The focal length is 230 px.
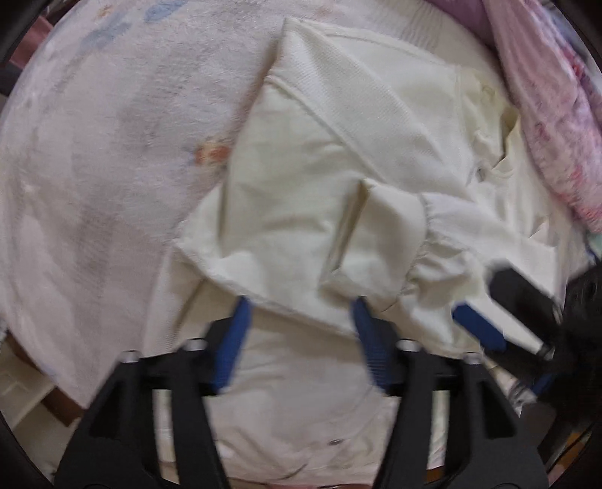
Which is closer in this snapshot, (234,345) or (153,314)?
(234,345)

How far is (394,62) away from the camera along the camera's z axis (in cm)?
18.1

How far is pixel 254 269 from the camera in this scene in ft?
0.57

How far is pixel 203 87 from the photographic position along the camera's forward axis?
0.16 meters

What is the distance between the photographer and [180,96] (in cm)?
16.2

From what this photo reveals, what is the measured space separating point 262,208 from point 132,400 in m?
0.15

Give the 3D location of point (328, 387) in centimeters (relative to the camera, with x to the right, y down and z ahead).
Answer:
(2.5, 13.0, 19.2)

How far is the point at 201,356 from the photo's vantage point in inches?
2.83

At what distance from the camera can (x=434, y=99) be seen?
0.610 feet

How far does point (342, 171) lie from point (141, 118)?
195mm

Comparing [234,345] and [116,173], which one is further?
[116,173]

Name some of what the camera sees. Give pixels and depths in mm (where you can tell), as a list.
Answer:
- sleeve cuff (376,233): 186 mm
- cream jacket (339,151): 174 mm
- bed (94,169)
- pink quilt (546,113)

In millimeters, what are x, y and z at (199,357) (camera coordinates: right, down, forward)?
(-36, 38, 71)

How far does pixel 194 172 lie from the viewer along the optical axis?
6.86 inches

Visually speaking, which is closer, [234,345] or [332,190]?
[234,345]

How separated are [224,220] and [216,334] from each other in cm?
10.5

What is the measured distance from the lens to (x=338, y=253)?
0.617ft

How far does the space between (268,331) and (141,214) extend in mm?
151
